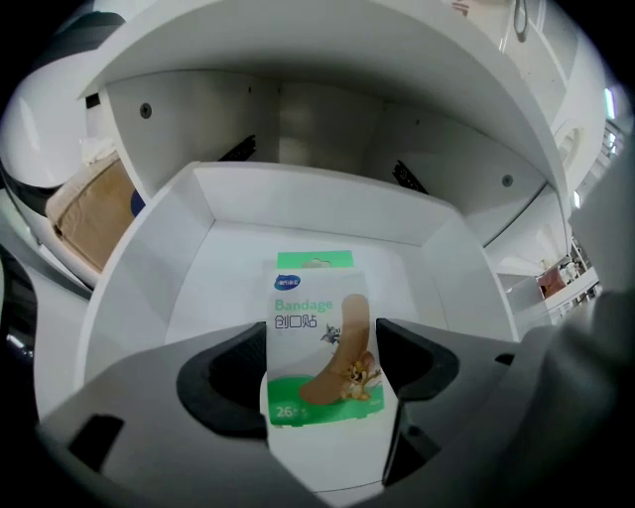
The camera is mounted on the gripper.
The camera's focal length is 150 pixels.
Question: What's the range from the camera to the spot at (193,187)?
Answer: approximately 0.128 m

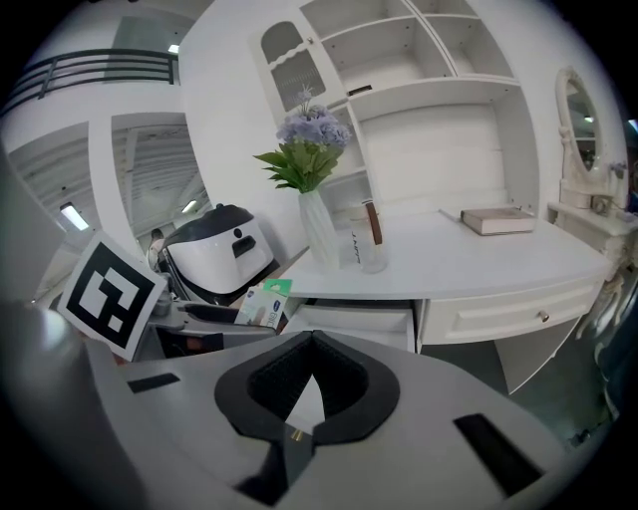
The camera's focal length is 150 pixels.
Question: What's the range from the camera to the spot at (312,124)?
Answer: approximately 0.213 m

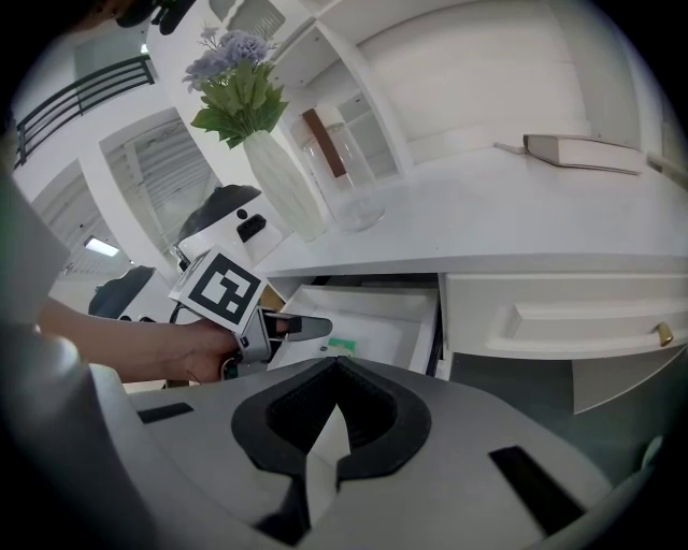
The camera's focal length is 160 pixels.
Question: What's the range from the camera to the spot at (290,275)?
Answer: approximately 0.245 m

